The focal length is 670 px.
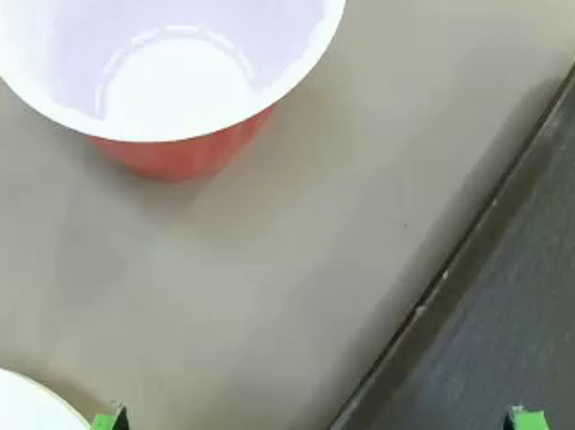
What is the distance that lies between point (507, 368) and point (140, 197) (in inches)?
6.33

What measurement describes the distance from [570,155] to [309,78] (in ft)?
0.39

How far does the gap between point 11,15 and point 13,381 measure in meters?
0.11

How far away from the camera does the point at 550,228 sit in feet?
0.88

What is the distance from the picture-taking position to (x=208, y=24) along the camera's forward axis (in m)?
0.26

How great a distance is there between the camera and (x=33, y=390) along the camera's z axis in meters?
0.19

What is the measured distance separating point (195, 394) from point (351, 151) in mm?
113

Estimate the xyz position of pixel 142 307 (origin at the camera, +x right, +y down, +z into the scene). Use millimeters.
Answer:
(-55, 35, 247)

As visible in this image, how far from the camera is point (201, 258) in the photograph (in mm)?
253

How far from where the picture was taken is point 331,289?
256 mm

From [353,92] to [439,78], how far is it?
0.04 metres

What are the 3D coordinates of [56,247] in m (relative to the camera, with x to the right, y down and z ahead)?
(-0.090, 0.012, 0.249)

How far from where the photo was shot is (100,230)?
0.25 m

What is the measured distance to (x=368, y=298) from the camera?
25.6 cm

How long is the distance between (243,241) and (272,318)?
32mm

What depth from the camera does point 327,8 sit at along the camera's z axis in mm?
166

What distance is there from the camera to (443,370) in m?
0.25

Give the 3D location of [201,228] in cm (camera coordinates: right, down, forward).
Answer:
(-3.3, 0.5, 25.5)
